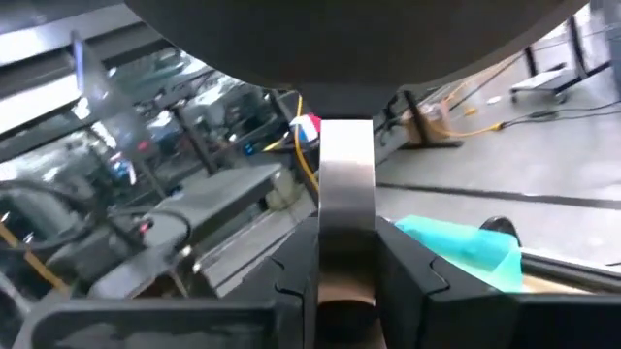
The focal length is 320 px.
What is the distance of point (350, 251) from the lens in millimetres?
90

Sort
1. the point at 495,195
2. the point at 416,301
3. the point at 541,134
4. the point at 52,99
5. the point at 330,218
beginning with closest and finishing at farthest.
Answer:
the point at 416,301 < the point at 330,218 < the point at 495,195 < the point at 541,134 < the point at 52,99

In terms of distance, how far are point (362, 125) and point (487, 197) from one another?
224.0cm

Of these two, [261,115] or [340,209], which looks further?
[261,115]

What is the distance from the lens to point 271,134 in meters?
3.465

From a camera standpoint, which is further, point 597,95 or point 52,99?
point 52,99

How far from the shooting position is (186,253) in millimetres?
243

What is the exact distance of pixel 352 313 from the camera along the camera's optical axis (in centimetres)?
8.7

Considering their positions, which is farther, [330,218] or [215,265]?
[215,265]

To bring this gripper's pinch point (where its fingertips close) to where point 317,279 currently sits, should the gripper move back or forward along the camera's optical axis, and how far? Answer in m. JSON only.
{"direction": "back", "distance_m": 0.023}

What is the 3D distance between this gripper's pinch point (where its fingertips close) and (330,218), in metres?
0.019

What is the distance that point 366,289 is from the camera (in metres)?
0.089

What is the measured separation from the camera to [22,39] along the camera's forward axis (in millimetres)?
2390

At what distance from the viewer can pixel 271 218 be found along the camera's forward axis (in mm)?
3544

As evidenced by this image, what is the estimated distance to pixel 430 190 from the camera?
8.054ft

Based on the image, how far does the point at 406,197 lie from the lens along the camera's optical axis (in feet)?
8.330

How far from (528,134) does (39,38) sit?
3.968m

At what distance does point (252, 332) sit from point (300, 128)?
2185mm

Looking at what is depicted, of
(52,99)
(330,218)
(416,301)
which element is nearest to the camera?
(416,301)

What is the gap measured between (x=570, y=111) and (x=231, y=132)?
310.4 cm

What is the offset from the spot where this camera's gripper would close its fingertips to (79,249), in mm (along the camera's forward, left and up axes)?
(133, 196, -40)

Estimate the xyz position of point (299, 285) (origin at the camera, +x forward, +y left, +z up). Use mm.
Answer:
(62, 3, -22)

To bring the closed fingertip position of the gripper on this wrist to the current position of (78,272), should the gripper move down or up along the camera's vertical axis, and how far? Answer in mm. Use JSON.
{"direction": "down", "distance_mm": 57}

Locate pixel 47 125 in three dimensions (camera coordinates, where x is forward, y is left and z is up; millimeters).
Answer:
(2844, 2471, 444)

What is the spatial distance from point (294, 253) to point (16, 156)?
12.242 ft

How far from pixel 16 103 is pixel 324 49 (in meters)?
3.598

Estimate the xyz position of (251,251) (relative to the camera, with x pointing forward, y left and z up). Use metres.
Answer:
(2.984, 0.618, -0.737)
